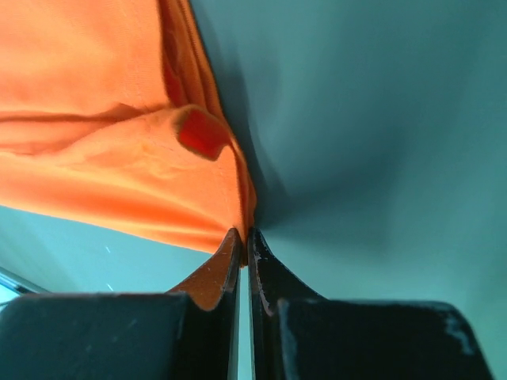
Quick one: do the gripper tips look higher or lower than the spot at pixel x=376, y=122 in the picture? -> lower
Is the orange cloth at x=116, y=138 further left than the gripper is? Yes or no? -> yes
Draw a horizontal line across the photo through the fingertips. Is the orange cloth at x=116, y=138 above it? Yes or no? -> yes
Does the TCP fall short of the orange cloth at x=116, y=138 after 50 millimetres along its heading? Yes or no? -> no
